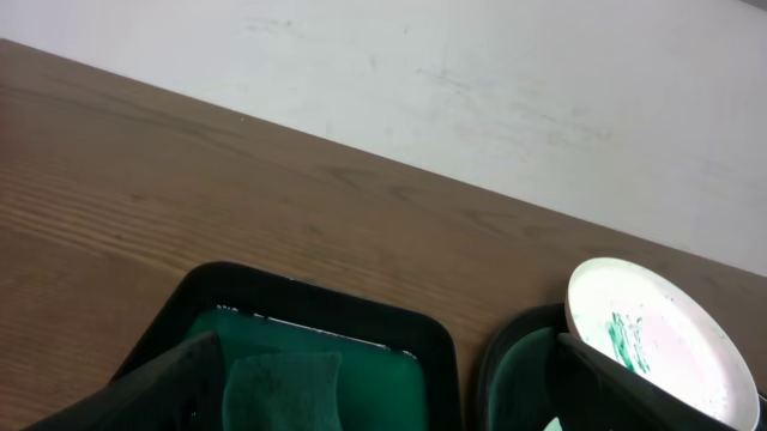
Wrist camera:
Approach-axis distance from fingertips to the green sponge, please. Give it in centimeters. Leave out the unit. 8.5
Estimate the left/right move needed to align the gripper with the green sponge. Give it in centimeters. 6.0 left
